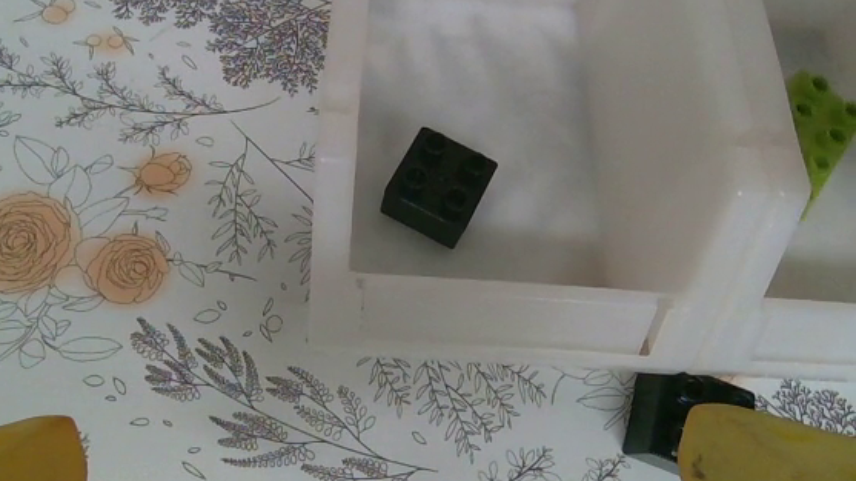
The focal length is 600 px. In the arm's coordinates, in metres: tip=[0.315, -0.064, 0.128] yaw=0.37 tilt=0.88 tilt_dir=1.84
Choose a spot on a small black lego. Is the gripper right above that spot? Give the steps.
Small black lego: pixel (437, 186)
Spot straight below the gripper: (339, 468)
Error right in the picture ~ 0.033 m
Error up in the picture ~ 0.092 m
Picture right, in the arm's axes = (cos(yaw), sin(yaw)) = (cos(0.37), sin(0.37)) = (0.932, 0.362)
Picture up, in the arm's axes = (-sin(yaw), cos(yaw)) = (-0.362, 0.932)
Move = error right * picture right + error up * picture up = 0.033 * (0.932, 0.362) + 0.092 * (-0.362, 0.932) = (-0.003, 0.098) m
Target = tip + move = (0.315, -0.064) + (-0.003, 0.098) = (0.312, 0.034) m
Distance to move = sqrt((-0.003)**2 + 0.098**2) = 0.098 m
Lined up (within 0.02 m)? 0.098 >= 0.02, so no
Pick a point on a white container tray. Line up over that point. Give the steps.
White container tray: pixel (534, 6)
Spot straight below the gripper: (339, 468)
Error right in the picture ~ 0.087 m
Error up in the picture ~ 0.195 m
Picture right, in the arm's axes = (cos(yaw), sin(yaw)) = (cos(0.37), sin(0.37)) = (0.932, 0.362)
Picture up, in the arm's axes = (-sin(yaw), cos(yaw)) = (-0.362, 0.932)
Move = error right * picture right + error up * picture up = 0.087 * (0.932, 0.362) + 0.195 * (-0.362, 0.932) = (0.010, 0.213) m
Target = tip + move = (0.315, -0.064) + (0.010, 0.213) = (0.325, 0.149) m
Distance to move = sqrt(0.010**2 + 0.213**2) = 0.213 m
Lined up before the move (within 0.02 m)? 0.213 >= 0.02, so no
